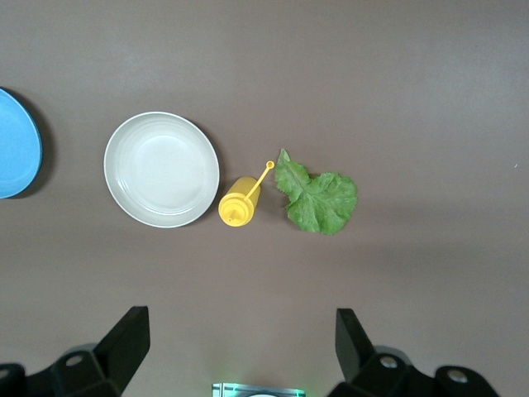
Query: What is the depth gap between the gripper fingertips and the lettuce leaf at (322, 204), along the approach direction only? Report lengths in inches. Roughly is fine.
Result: I'd say 15 inches.
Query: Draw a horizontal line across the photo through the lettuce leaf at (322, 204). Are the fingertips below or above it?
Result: The fingertips appear below the lettuce leaf at (322, 204) in the photo.
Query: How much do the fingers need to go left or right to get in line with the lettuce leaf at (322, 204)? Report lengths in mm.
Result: Roughly 111 millimeters to the right for the lettuce leaf at (322, 204).
